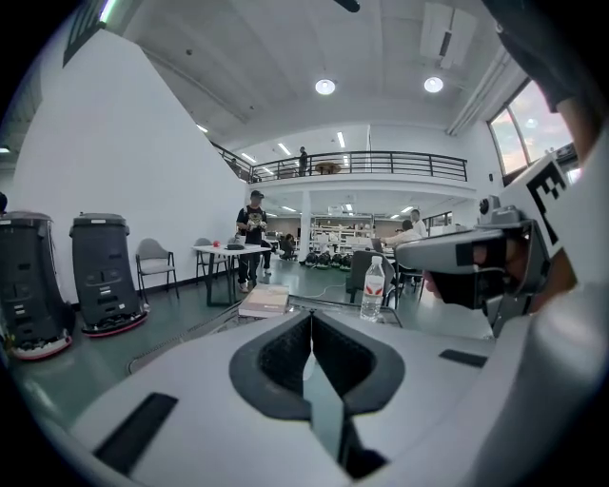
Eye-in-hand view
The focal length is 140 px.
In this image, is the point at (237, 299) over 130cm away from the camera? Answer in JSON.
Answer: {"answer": true}
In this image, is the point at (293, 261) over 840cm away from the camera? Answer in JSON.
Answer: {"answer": false}
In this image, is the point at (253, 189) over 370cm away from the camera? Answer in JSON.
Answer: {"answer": true}
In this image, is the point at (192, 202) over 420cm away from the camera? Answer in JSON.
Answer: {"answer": false}
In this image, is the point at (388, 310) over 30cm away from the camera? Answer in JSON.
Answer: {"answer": true}
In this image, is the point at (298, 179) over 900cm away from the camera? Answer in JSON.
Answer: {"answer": false}
